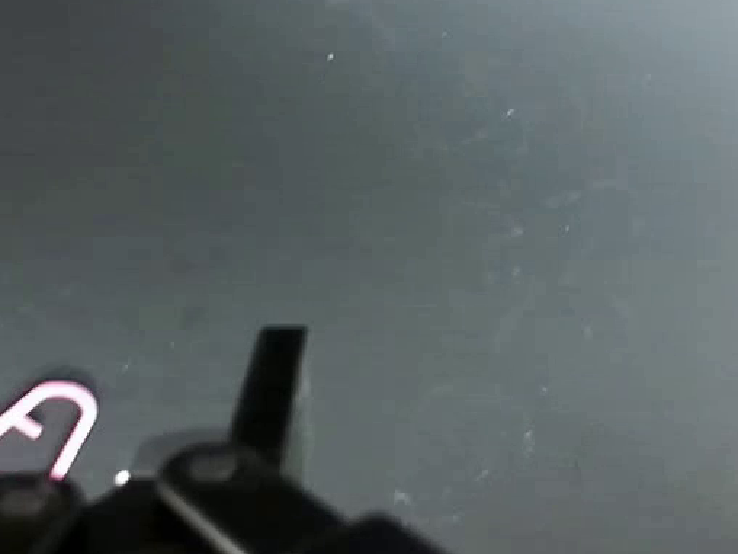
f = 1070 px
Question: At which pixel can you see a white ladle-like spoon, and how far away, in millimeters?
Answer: Not in frame.

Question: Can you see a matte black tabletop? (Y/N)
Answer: Y.

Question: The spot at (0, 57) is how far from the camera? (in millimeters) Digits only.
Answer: 493

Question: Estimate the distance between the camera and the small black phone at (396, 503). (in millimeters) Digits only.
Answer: Not in frame.

